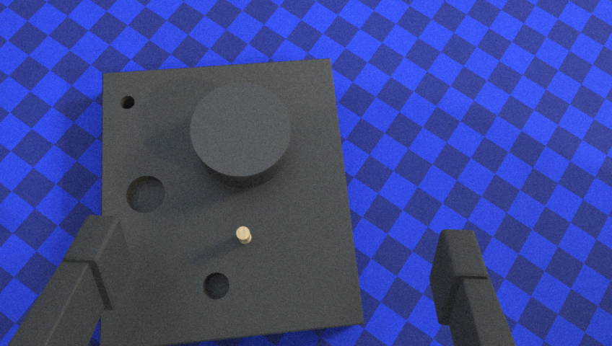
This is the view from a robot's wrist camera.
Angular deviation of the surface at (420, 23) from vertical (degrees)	90°
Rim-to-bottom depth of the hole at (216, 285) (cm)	1 cm
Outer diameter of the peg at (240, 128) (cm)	3 cm
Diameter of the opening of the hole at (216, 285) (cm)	1 cm
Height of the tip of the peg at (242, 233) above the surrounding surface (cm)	1 cm
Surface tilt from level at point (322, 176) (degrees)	0°
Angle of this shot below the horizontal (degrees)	74°
